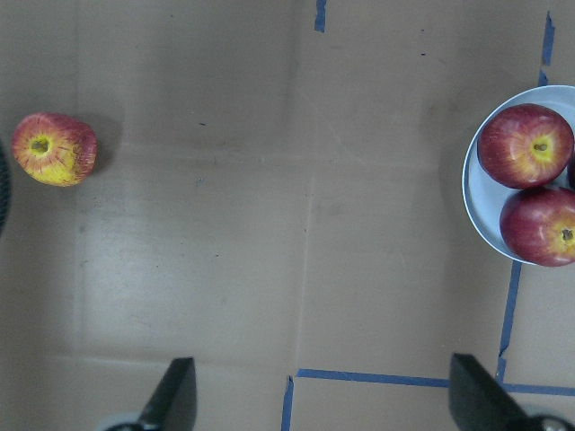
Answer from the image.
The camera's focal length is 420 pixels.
[request] What's the distance from the claw tips to the plate seen at <486, 197>?
[a] 715 millimeters [b] 345 millimeters [c] 3073 millimeters [d] 1483 millimeters
[reply] [b] 345 millimeters
